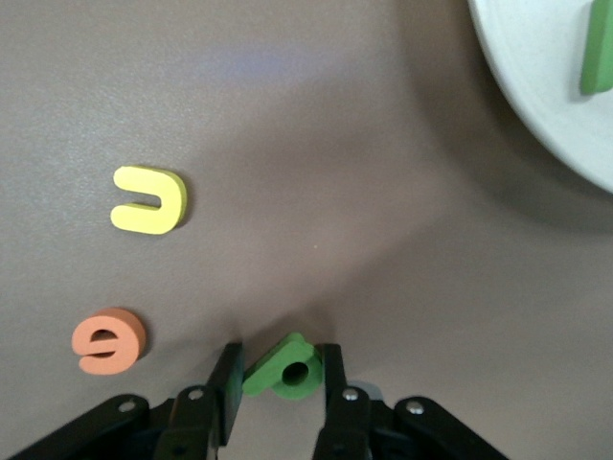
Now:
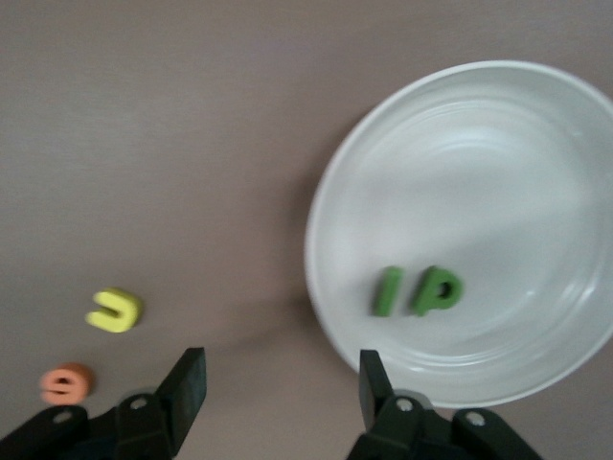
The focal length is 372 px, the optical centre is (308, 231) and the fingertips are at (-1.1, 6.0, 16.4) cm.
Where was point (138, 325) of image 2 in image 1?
[189, 218]
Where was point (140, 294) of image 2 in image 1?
[182, 167]
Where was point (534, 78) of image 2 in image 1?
out of view
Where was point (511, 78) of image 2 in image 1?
out of view
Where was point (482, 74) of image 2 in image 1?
out of view
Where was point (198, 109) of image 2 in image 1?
out of view
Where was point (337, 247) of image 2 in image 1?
out of view
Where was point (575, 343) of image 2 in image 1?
out of view
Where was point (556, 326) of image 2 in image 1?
out of view
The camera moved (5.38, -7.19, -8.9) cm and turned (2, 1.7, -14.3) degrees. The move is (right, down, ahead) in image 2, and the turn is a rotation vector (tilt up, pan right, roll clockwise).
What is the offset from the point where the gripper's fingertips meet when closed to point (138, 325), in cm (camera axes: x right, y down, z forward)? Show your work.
In image 1: (189, 218)
Lens distortion: small
Corrected for the turn = (189, 218) rotated by (-2, -1.7, 14.3) degrees = (182, 200)
Parallax in y = 200 - 325 = -125 px
Pixels from centre = 200 - 231 = -31 px
Depth = (focal length · move down - pixels from centre · move ahead) / parallax = (372 · (-7.19) - (-31) · (-8.9)) / (-125) = (-2674.68 - 275.9) / (-125) = -2950.58 / (-125) = 23.6 cm
Right of the camera = (x - centre x) · depth / focal length = (138 - 308) · 23.6 / 372 = -10.8 cm
Down from the camera = (y - centre y) · depth / focal length = (325 - 231) · 23.6 / 372 = 6.0 cm
From the fingertips = (right, down, depth) - fingertips = (-10.8, 6.0, 23.6) - (-1.1, 6.0, 16.4) = (-9.7, 0.0, 7.2) cm
Is that point where the fingertips would close? no
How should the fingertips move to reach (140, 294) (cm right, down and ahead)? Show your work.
In image 1: (182, 167)
Lens distortion: small
Corrected for the turn = (182, 167) rotated by (-2, -1.7, 14.3) degrees = (189, 149)
Parallax in y = 149 - 294 = -145 px
Pixels from centre = 149 - 231 = -82 px
Depth = (focal length · move down - pixels from centre · move ahead) / parallax = (372 · (-7.19) - (-82) · (-8.9)) / (-145) = (-2674.68 - 729.8) / (-145) = -3404.48 / (-145) = 23.5 cm
Right of the camera = (x - centre x) · depth / focal length = (140 - 308) · 23.5 / 372 = -10.6 cm
Down from the camera = (y - centre y) · depth / focal length = (294 - 231) · 23.5 / 372 = 4.0 cm
From the fingertips = (right, down, depth) - fingertips = (-10.6, 4.0, 23.5) - (-1.1, 6.0, 16.4) = (-9.5, -2.0, 7.1) cm
Is that point where the fingertips would close? no
